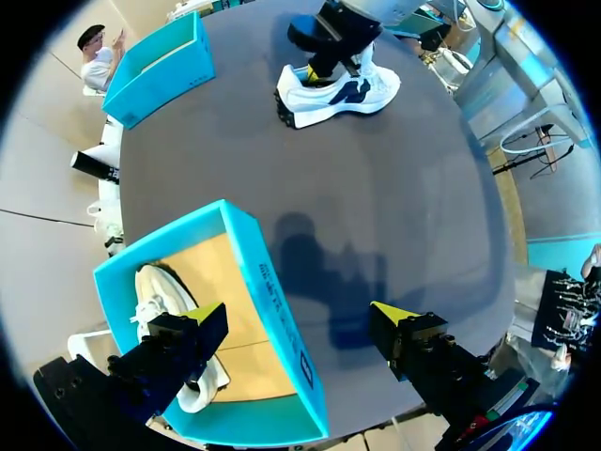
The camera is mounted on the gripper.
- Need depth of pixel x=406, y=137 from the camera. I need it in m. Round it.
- approximately 0.35 metres
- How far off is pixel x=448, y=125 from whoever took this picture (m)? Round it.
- approximately 0.35 metres
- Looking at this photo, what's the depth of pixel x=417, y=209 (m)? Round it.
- approximately 0.34 metres
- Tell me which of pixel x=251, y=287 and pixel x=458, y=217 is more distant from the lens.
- pixel x=458, y=217
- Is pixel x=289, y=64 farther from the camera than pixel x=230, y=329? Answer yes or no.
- yes
